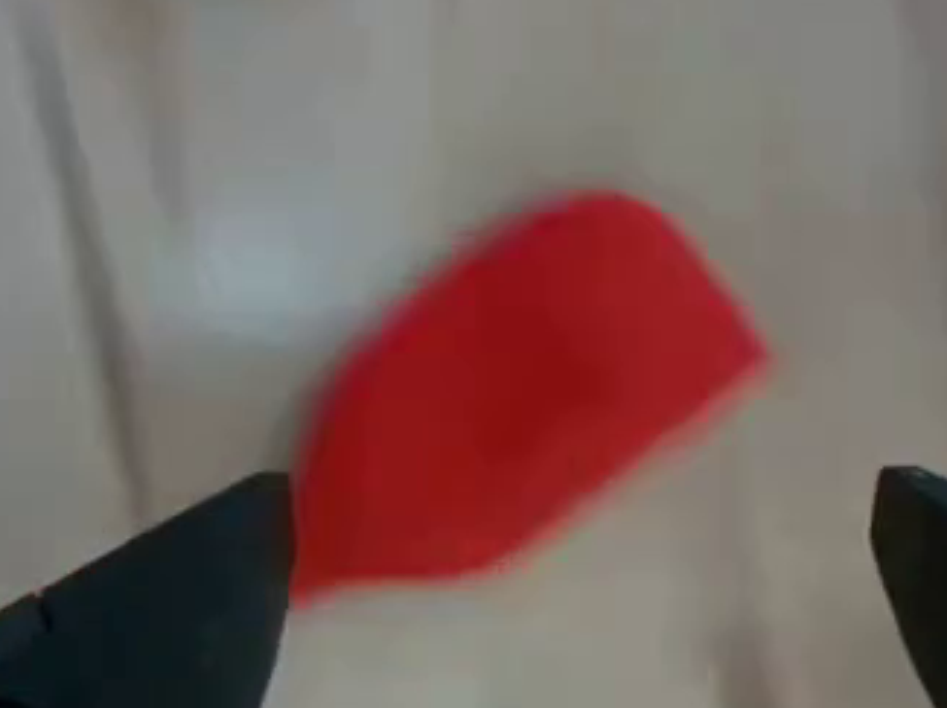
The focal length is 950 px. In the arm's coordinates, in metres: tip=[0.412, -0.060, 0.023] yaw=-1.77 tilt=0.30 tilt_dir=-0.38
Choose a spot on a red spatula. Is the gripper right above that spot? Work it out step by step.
Red spatula: pixel (563, 348)
Spot straight below the gripper: (580, 475)
Offset right in the image ≈ -0.003 m
Offset up in the image ≈ 0.019 m
Image right, in the arm's axes = (cos(yaw), sin(yaw)) = (cos(-1.77), sin(-1.77)) = (-0.198, -0.980)
Image up, in the arm's axes = (-sin(yaw), cos(yaw)) = (0.980, -0.198)
Move = offset right × image right + offset up × image up = -0.003 × (-0.198, -0.980) + 0.019 × (0.980, -0.198) = (0.019, -0.001) m
Goal = tip + move = (0.412, -0.060) + (0.019, -0.001) = (0.431, -0.061) m
Length of the move = √(0.019² + (-0.001)²) = 0.019 m
Lined up (within 0.02 m)? 0.019 < 0.02, so yes
